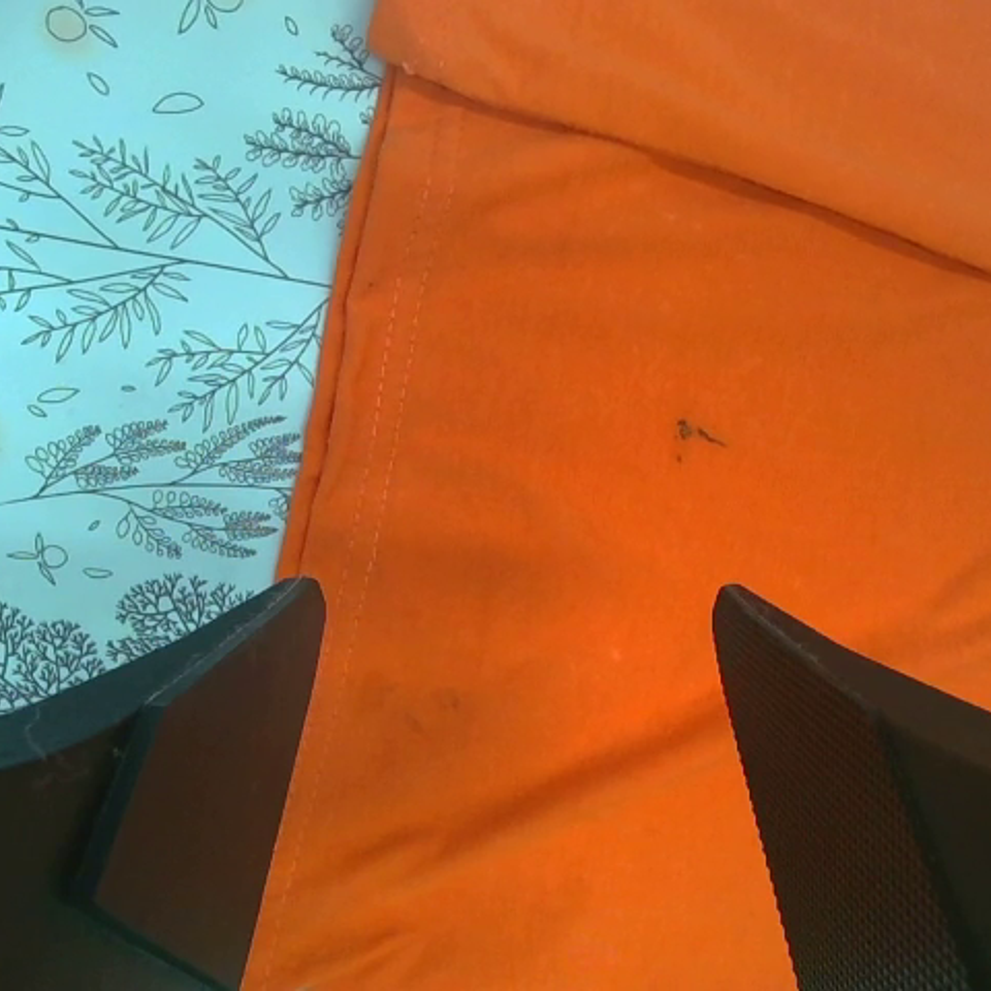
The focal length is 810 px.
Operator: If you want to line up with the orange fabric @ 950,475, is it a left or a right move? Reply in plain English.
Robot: Right.
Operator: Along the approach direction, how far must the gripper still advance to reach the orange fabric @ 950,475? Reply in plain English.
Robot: That'd be 3.1 in.
